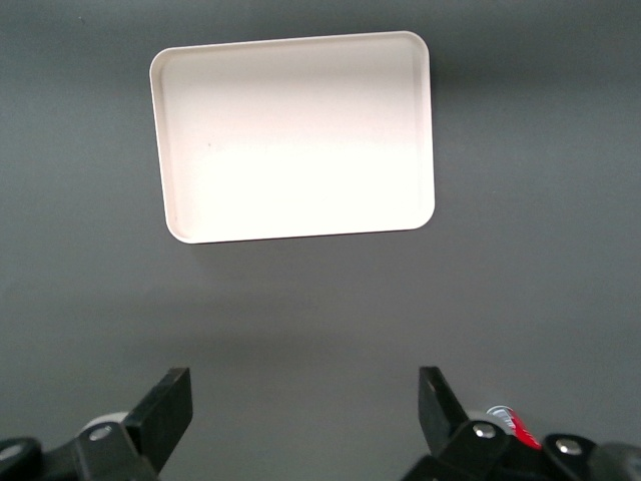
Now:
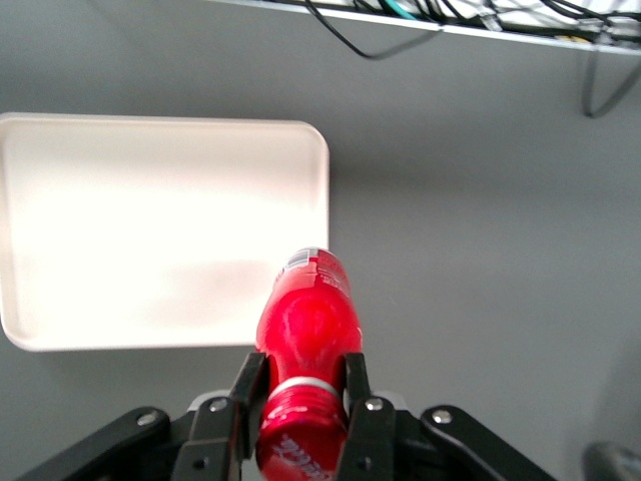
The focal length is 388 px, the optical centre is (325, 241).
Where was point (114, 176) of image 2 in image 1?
[248, 94]
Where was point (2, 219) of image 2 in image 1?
[162, 137]
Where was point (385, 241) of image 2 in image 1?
[485, 138]
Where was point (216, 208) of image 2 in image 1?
[334, 117]
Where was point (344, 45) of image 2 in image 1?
out of view
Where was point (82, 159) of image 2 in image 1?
[222, 82]
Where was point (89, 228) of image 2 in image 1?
[229, 141]
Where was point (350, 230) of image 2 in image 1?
[452, 130]
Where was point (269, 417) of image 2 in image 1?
moved
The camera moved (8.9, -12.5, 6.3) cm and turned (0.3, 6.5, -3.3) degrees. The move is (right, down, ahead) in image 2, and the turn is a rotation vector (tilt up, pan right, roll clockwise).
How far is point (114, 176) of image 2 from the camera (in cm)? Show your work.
Match in image 1: (248, 94)
Lens distortion: small
Without the rotation = (248, 94) rotated by (-0.3, -6.5, 3.3) degrees = (210, 87)
Disparity in x = 210 − 114 = 96 px
Pixels from centre = 210 − 325 = -115 px
Depth = (focal length × move right − pixels from centre × move ahead) / disparity = (388 × 8.9 − (-115) × 6.3) / 96 = (3453.2 − (-724.5)) / 96 = 4177.7 / 96 = 43.5 cm
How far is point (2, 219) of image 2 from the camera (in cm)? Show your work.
Match in image 1: (162, 137)
Lens distortion: small
Without the rotation = (162, 137) rotated by (-0.3, -6.5, 3.3) degrees = (114, 122)
Disparity in x = 114 − 2 = 112 px
Pixels from centre = 114 − 325 = -211 px
Depth = (focal length × move right − pixels from centre × move ahead) / disparity = (388 × 8.9 − (-211) × 6.3) / 112 = (3453.2 − (-1329.3)) / 112 = 4782.5 / 112 = 42.7 cm
